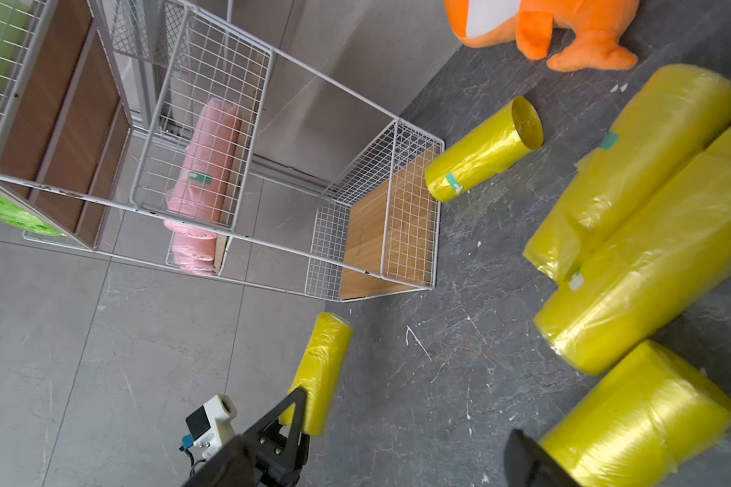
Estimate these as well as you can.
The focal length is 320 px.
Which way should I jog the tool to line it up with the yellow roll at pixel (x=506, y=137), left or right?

Right.

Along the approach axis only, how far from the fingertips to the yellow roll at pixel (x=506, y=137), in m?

~0.258 metres.

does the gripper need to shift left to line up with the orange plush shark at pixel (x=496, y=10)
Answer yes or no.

No.

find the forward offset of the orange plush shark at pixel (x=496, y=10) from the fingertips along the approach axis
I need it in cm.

~31.5 centimetres.

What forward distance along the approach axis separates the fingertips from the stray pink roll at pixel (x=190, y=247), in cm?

~30.7 centimetres.

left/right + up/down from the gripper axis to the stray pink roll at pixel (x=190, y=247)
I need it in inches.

9.8 inches left, then 2.8 inches down.

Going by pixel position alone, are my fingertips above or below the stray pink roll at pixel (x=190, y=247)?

Below.

